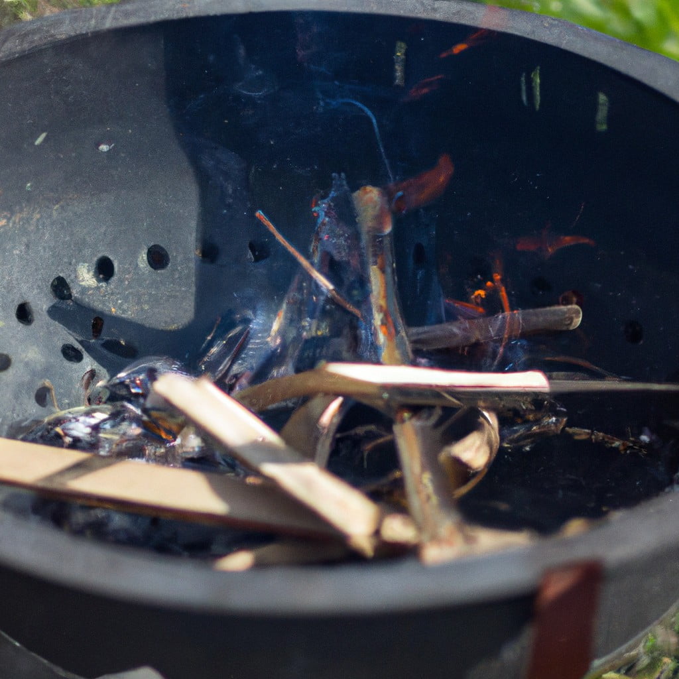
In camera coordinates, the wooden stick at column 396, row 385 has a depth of 54.7 cm.
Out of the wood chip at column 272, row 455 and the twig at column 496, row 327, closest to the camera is the wood chip.
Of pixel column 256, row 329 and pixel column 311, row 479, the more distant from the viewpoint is pixel column 256, row 329.
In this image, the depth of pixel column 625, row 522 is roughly 41.6 cm.
